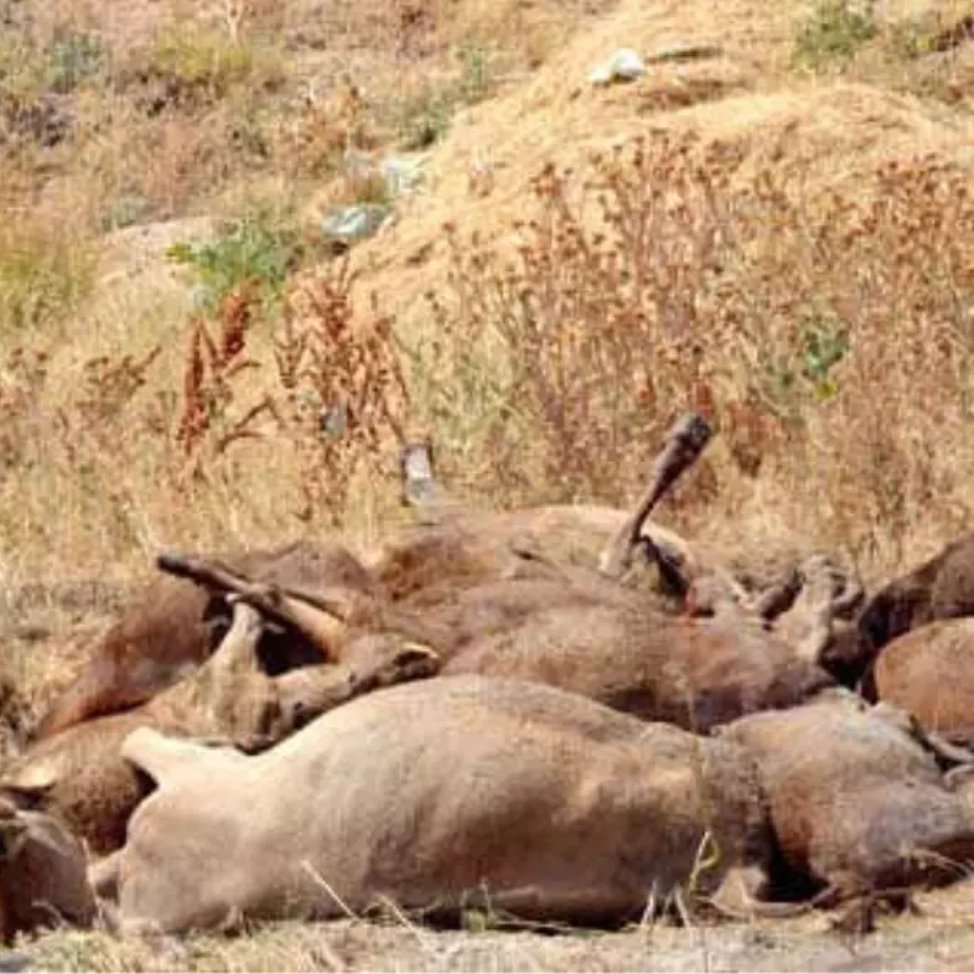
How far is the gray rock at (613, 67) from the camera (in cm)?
3078.1
